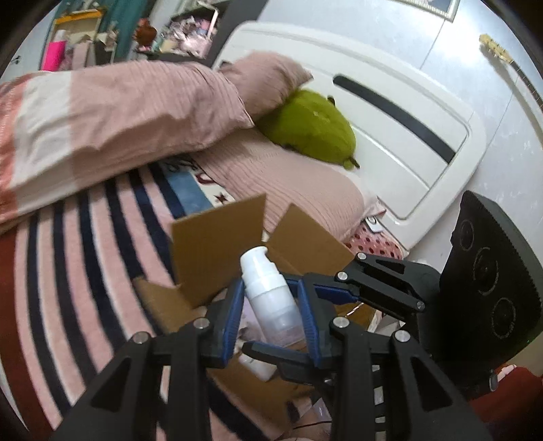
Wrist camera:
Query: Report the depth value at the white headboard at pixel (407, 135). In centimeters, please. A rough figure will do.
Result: Roughly 54 cm.
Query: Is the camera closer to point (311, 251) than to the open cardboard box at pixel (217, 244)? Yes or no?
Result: No.
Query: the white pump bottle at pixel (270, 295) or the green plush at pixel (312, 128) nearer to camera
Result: The white pump bottle.
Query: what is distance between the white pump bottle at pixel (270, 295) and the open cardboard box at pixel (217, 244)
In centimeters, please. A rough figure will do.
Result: Roughly 12 cm.
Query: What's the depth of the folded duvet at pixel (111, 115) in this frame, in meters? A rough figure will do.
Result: Roughly 0.29 m.
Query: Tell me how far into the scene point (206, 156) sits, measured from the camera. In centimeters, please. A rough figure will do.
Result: Roughly 53 cm.
